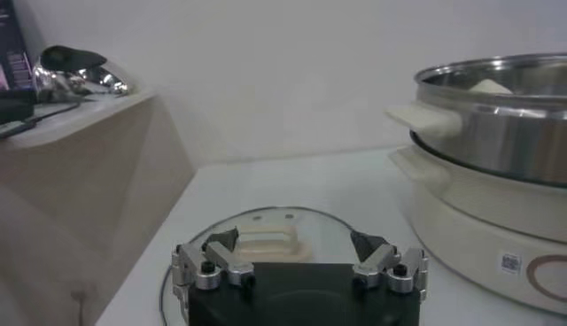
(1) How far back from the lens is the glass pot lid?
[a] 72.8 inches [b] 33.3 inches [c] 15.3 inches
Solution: c
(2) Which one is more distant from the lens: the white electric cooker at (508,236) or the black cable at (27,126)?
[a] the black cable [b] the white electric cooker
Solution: a
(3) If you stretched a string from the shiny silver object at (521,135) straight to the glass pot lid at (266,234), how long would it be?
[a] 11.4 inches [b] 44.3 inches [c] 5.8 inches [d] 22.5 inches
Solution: a
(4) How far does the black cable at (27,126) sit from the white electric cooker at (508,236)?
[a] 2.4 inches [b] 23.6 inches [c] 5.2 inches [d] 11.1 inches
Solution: b
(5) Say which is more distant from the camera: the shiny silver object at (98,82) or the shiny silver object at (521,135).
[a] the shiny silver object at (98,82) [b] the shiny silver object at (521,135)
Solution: a
